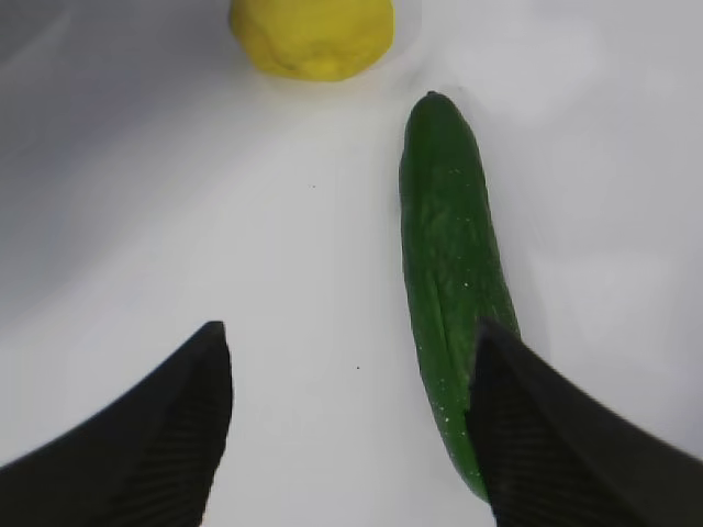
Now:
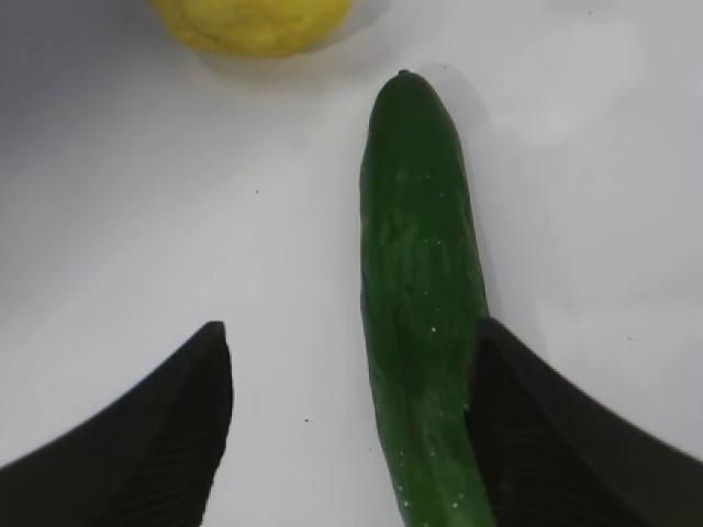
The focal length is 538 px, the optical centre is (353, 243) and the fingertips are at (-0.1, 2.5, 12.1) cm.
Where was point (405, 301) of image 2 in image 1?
[442, 265]
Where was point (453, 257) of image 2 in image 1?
[478, 231]
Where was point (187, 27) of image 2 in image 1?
[269, 59]
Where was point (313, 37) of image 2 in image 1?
[363, 67]
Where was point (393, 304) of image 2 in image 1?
[433, 268]
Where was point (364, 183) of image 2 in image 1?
[405, 177]
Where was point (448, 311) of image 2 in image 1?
[477, 271]
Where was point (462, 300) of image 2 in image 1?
[486, 262]
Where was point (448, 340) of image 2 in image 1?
[478, 292]
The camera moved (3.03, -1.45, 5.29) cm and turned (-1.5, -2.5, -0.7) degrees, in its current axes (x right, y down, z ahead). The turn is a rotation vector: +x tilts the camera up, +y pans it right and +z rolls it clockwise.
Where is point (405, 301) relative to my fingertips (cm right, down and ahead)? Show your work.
In image 1: (442, 265)
Lens distortion: small
With the camera's turn undone = (442, 265) rotated by (1.5, 2.5, 0.7) degrees = (466, 252)
Shift in x = 466 − 405 = 61 px
Pixels from centre = 466 − 353 = 113 px
Depth = (focal length × move right − pixels from centre × move ahead) / shift = (538 × 3.03 − 113 × 5.29) / 61 = (1630.14 − 597.77) / 61 = 1032.37 / 61 = 16.9 cm
Right of the camera = (x − centre x) × depth / focal length = (405 − 353) × 16.9 / 538 = 1.6 cm
Down from the camera = (y − centre y) × depth / focal length = (301 − 243) × 16.9 / 538 = 1.8 cm
From the fingertips = (right, down, depth) − fingertips = (1.6, 1.8, 16.9) − (-0.1, 2.5, 12.1) = (1.7, -0.7, 4.8) cm
Is that point where the fingertips would close? no
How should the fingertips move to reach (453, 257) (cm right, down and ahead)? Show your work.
In image 1: (478, 231)
Lens distortion: small
With the camera's turn undone = (478, 231) rotated by (1.5, 2.5, 0.7) degrees = (503, 218)
Shift in x = 503 − 453 = 50 px
Pixels from centre = 503 − 353 = 150 px
Depth = (focal length × move right − pixels from centre × move ahead) / shift = (538 × 3.03 − 150 × 5.29) / 50 = (1630.14 − 793.5) / 50 = 836.64 / 50 = 16.7 cm
Right of the camera = (x − centre x) × depth / focal length = (453 − 353) × 16.7 / 538 = 3.1 cm
Down from the camera = (y − centre y) × depth / focal length = (257 − 243) × 16.7 / 538 = 0.4 cm
From the fingertips = (right, down, depth) − fingertips = (3.1, 0.4, 16.7) − (-0.1, 2.5, 12.1) = (3.2, -2.1, 4.6) cm
Is that point where the fingertips would close? no
